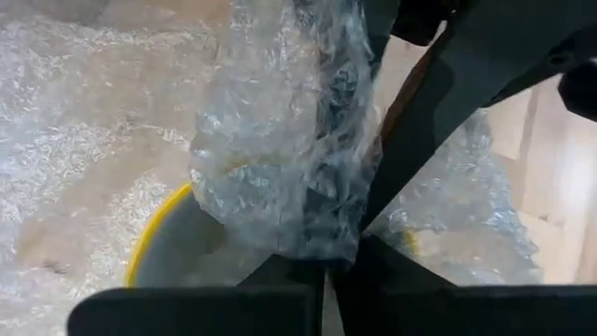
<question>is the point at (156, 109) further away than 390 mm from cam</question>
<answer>Nope</answer>
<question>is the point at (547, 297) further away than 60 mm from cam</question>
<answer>Nope</answer>
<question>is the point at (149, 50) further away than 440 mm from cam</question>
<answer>Nope</answer>
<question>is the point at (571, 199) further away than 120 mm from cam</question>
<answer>Yep</answer>
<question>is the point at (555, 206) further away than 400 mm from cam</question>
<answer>Nope</answer>
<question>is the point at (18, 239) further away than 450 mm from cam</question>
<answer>Nope</answer>
